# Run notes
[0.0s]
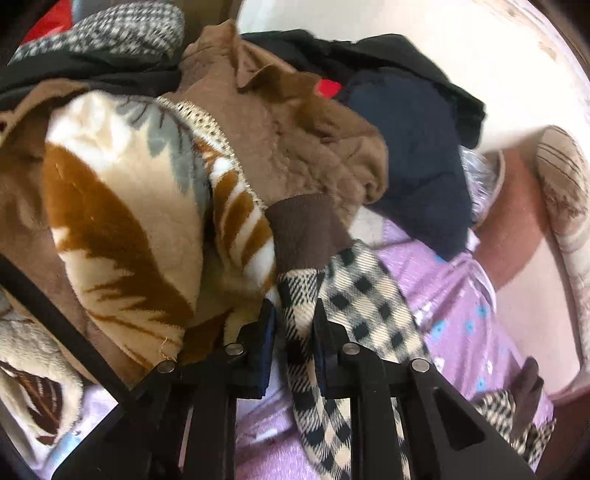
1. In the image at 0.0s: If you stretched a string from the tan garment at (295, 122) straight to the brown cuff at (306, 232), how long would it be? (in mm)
about 102 millimeters
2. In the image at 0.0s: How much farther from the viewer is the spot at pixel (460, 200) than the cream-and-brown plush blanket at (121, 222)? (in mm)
about 125 millimeters
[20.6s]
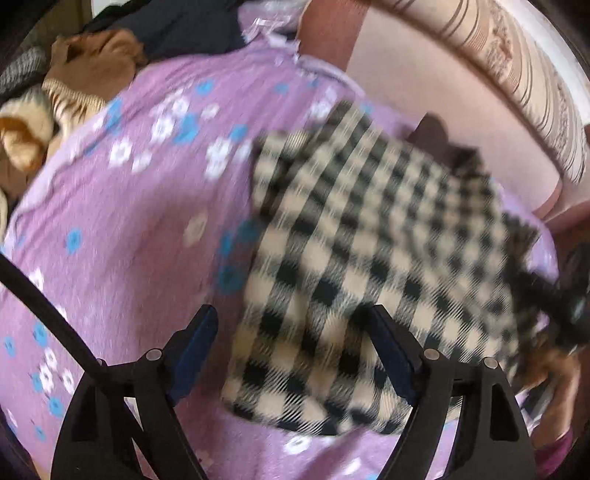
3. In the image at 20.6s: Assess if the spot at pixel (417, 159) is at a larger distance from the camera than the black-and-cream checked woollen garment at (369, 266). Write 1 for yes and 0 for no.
1
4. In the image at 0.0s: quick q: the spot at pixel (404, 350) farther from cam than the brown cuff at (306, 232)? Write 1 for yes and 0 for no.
1
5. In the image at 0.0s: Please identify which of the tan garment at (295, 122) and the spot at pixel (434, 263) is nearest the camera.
the tan garment at (295, 122)
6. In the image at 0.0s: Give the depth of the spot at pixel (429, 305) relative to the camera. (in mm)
about 187 millimeters
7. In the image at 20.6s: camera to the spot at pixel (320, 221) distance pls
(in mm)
about 136 millimeters
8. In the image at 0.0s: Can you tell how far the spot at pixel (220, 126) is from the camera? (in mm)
about 141 millimeters
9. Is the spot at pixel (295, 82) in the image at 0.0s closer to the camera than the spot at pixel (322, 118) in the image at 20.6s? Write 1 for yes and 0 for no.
1
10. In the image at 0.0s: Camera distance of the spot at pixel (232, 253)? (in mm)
about 114 millimeters
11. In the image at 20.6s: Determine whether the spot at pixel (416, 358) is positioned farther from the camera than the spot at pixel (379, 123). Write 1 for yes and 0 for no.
0
